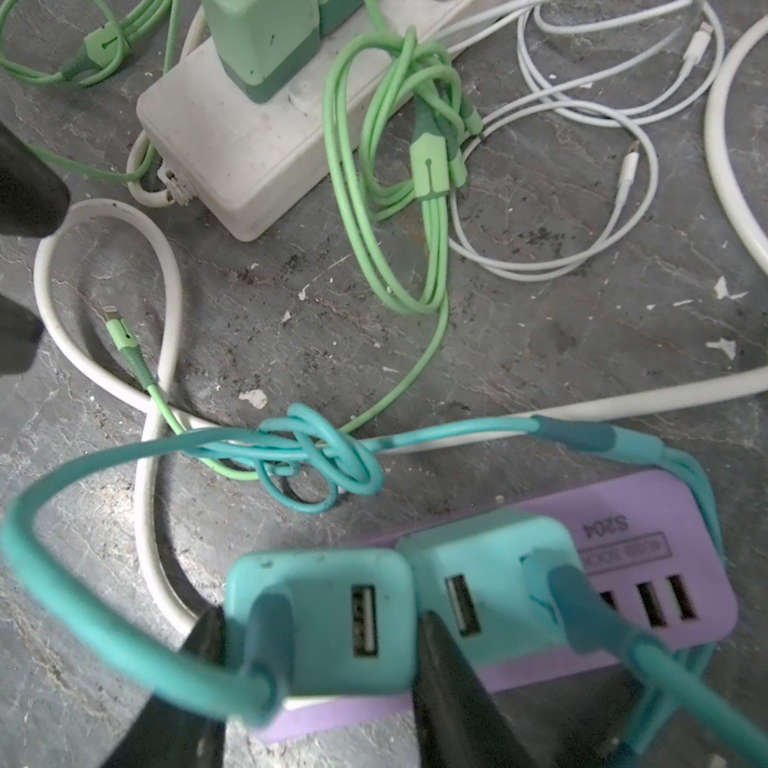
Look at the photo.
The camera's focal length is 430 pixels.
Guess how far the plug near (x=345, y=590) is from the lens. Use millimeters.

Around 89 millimeters.

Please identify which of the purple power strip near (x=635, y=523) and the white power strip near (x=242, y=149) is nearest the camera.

Looks like the purple power strip.

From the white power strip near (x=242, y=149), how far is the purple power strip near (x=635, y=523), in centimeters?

They're about 20.0 centimeters apart.

